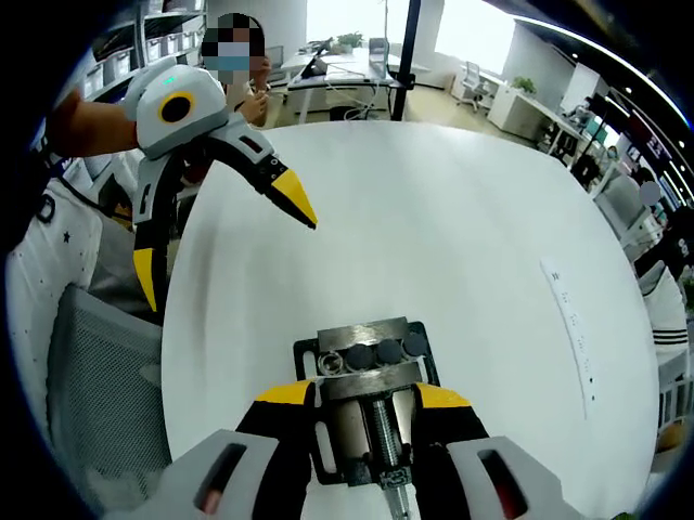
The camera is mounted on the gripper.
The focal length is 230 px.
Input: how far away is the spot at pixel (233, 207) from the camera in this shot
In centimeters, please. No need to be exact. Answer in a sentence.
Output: The distance from the camera to the spot at pixel (233, 207) is 31 cm.
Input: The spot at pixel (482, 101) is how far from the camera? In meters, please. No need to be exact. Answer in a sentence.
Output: The camera is separated from the spot at pixel (482, 101) by 2.66 m.
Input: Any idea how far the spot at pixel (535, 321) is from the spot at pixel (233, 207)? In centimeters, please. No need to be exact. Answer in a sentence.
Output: From the spot at pixel (535, 321) to the spot at pixel (233, 207) it is 48 cm.
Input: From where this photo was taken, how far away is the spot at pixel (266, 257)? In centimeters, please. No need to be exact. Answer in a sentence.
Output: The z-distance from the camera to the spot at pixel (266, 257) is 27 cm.
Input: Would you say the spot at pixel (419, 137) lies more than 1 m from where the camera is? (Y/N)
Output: N
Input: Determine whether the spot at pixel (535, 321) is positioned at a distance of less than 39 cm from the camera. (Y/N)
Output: Y
